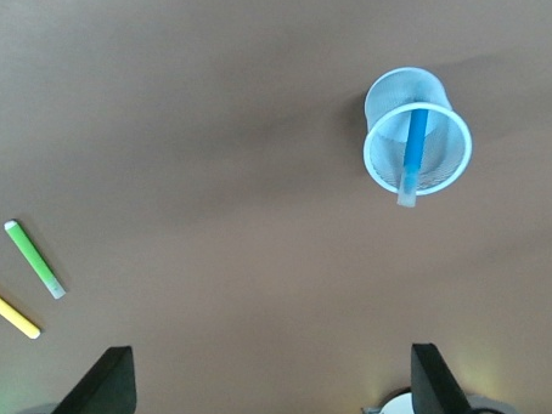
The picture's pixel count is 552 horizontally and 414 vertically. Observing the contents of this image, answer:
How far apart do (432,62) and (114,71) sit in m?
0.326

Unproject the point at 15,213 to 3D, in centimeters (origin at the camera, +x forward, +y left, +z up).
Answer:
(63.0, 33.8, -0.7)

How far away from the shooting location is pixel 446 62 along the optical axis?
440 millimetres

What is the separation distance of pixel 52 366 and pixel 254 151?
1.823 feet

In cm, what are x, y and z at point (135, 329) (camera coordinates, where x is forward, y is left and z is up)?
(73.1, 21.0, -18.4)

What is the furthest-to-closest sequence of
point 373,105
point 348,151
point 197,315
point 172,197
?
1. point 197,315
2. point 172,197
3. point 348,151
4. point 373,105

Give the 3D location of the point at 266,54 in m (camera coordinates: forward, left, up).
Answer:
(0.463, 0.009, 0.153)

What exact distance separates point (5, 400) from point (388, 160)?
84.1 centimetres

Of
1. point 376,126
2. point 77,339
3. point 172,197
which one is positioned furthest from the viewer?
point 77,339

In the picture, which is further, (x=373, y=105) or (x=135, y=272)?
(x=135, y=272)

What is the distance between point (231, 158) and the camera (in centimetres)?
53.7

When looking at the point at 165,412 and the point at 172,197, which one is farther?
the point at 165,412

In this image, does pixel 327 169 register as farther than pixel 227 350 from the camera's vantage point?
No

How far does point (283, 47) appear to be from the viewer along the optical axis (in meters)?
0.457

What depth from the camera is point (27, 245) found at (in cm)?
64.7

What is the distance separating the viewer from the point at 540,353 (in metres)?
0.643

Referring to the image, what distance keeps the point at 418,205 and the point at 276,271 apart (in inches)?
8.04

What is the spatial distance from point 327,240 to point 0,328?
555 mm

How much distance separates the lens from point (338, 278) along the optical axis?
616 mm

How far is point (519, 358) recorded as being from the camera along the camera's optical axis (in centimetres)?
65.3

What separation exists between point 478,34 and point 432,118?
8.9 centimetres

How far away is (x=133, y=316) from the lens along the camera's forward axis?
0.713 metres

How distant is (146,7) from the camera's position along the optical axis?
1.493 feet
